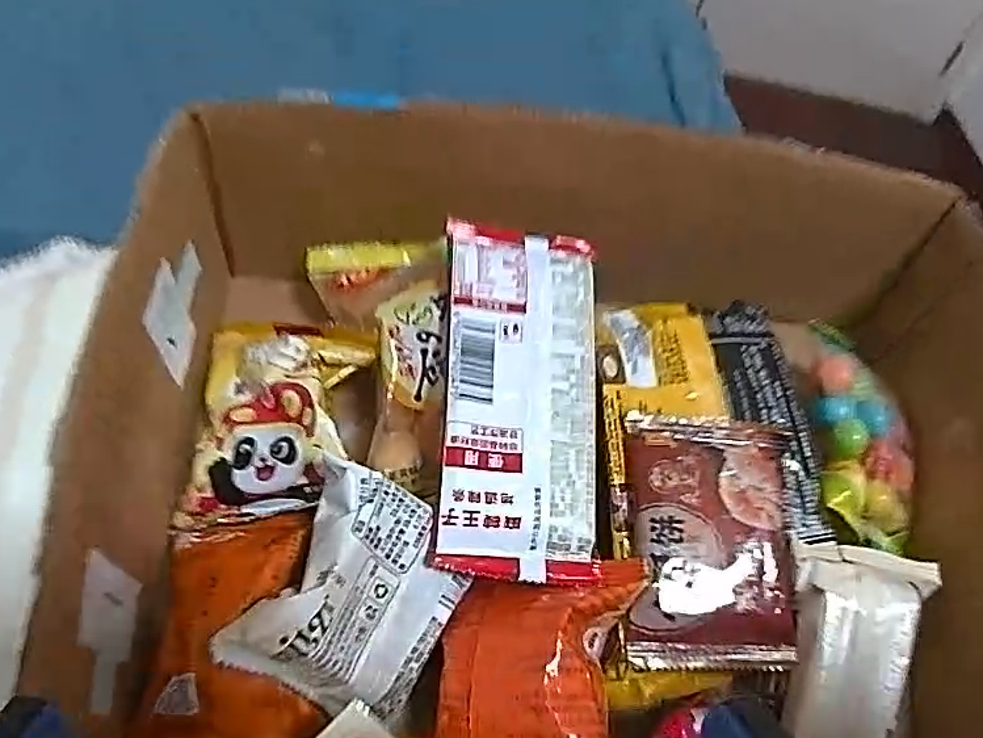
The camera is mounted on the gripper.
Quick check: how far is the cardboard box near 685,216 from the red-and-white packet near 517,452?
about 13.2 cm
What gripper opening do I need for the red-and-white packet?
about 5.5 cm
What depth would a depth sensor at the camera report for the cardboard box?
about 31.1 cm
